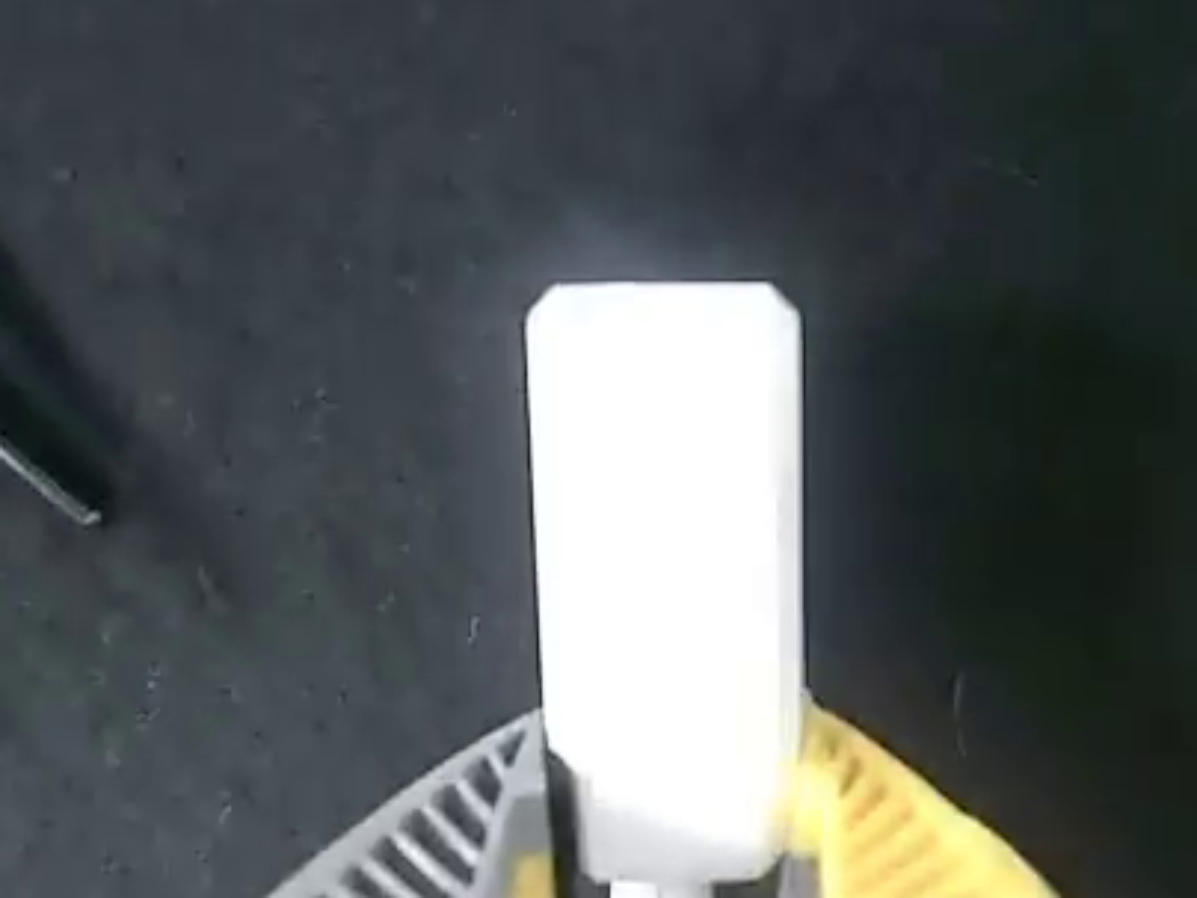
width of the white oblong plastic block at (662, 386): 2.2 cm.
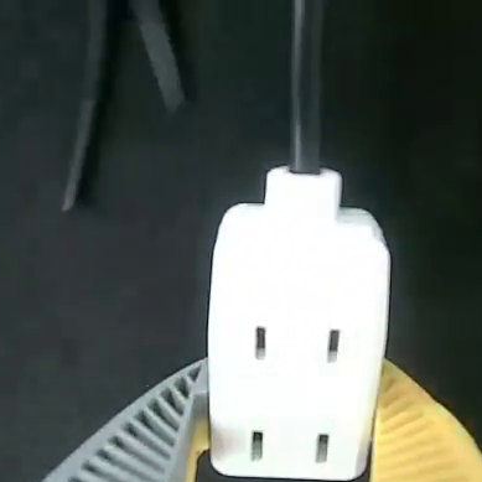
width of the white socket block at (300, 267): 3.1 cm.
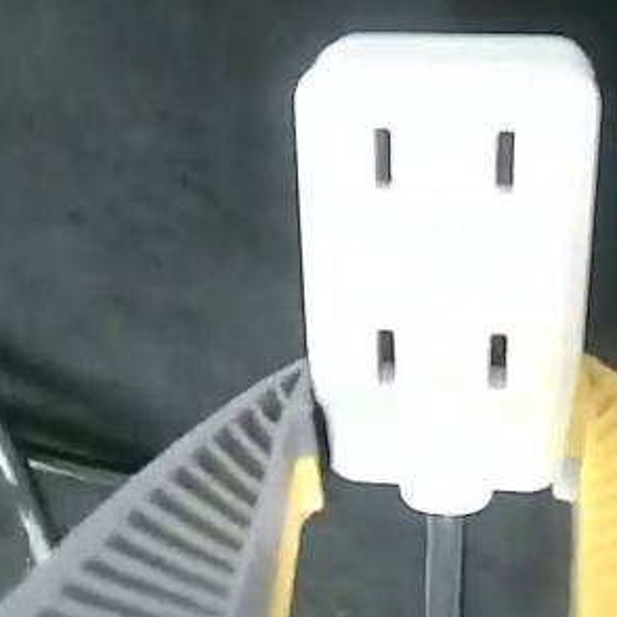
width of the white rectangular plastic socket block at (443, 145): 3.2 cm.
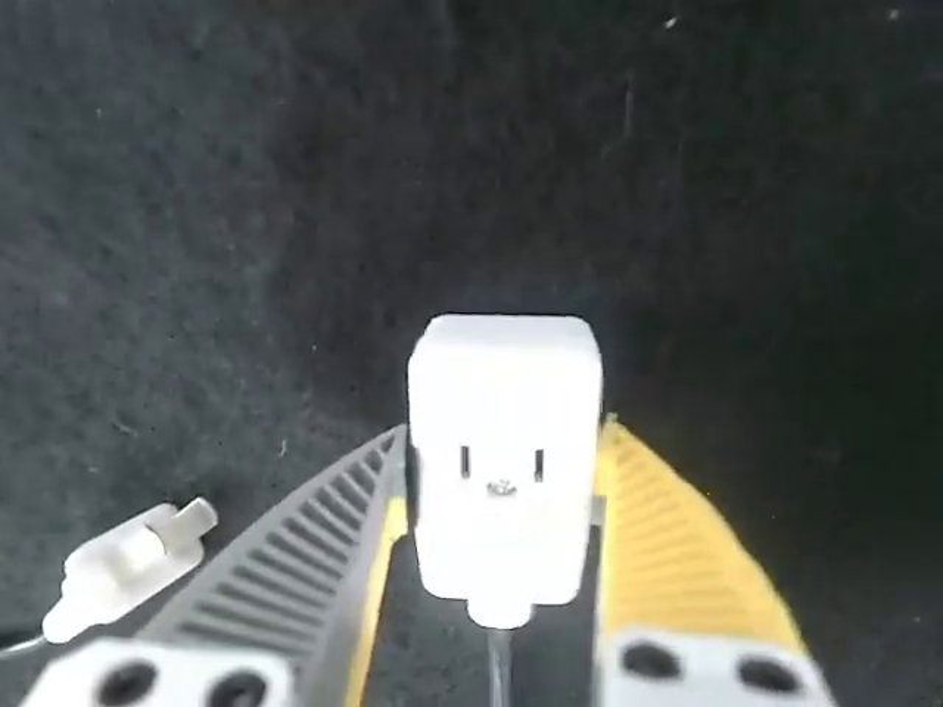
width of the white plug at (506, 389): 2.8 cm.
